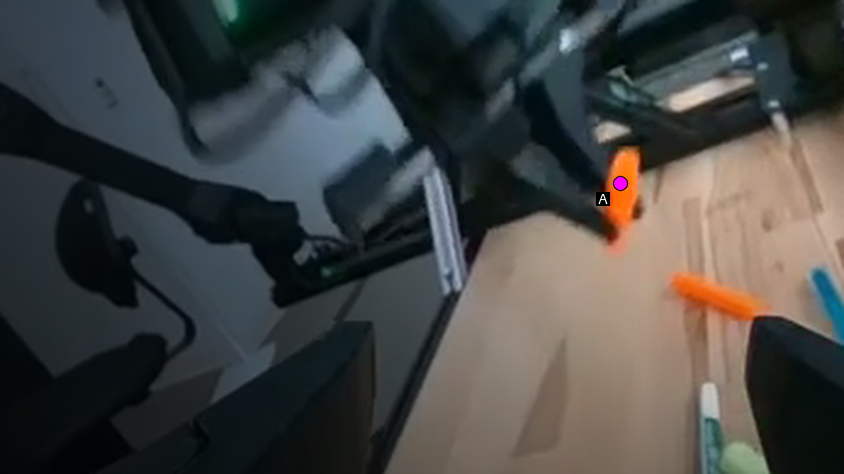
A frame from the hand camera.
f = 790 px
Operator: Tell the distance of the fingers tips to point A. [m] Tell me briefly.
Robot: The gap is 0.243 meters.
